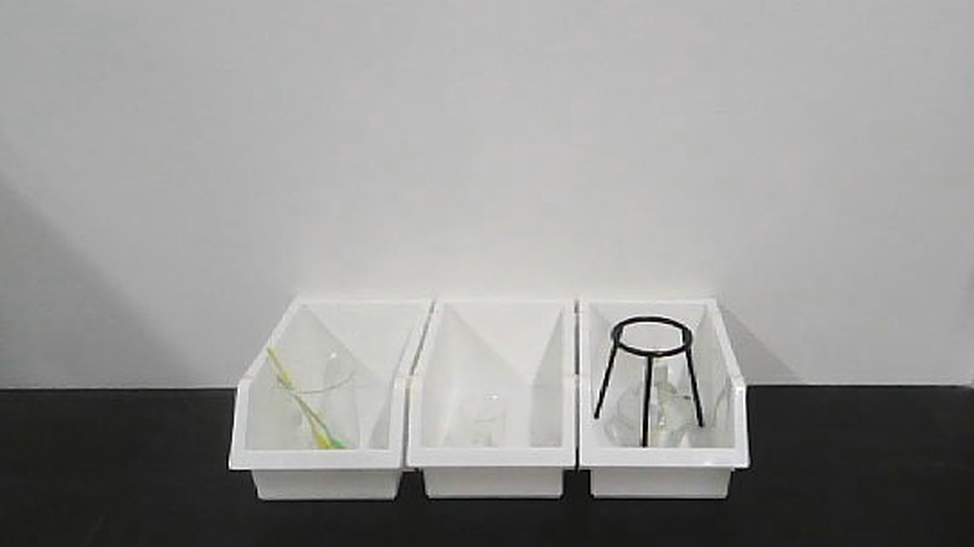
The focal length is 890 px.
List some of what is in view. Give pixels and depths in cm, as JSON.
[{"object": "clear glass flask", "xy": [672, 423], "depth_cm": 92.0}, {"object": "clear beaker with yellow stick", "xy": [324, 400], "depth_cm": 99.0}, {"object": "small clear glass beaker", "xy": [483, 411], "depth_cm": 97.0}, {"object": "black wire tripod stand", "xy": [683, 349], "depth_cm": 98.8}]
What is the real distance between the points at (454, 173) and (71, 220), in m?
0.416
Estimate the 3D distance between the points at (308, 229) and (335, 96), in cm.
14.6
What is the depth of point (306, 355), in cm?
98.7
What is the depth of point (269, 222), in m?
0.951
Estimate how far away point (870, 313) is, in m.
1.003
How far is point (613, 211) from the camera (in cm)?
95.2
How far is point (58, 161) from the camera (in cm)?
92.1
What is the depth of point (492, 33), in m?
0.871
